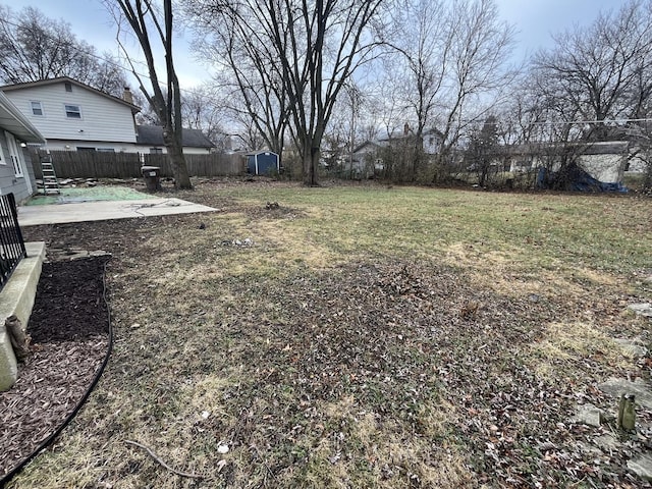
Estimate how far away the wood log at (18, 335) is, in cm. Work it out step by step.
Opposite edges: (10, 315), (25, 359)
True span ≈ 28.8 cm
Span in the image = √((25 − 10)² + (359 − 315)²) = 46 px
Focal length ≈ 300 px
Depth = focal length × true span ÷ span in the image = 300 × 28.8 ÷ 46 = 187.8 cm
